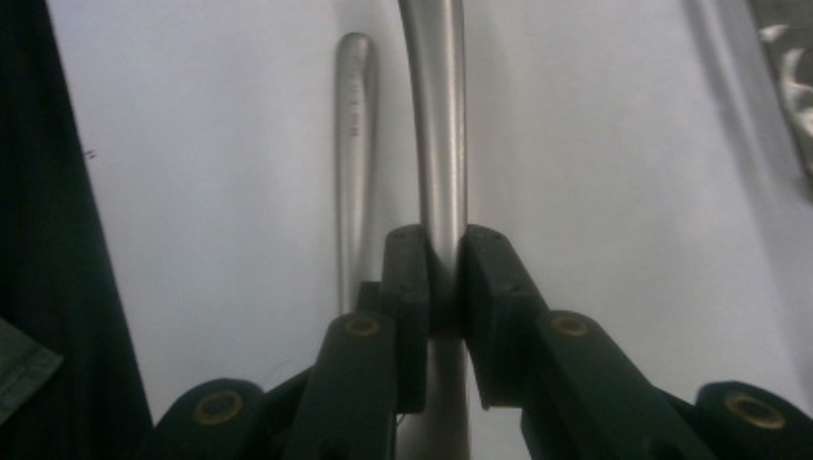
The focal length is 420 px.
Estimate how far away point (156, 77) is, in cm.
14.2
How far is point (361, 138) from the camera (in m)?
0.145
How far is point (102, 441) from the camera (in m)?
0.168
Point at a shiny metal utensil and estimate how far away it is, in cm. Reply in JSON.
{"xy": [357, 64], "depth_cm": 14.7}
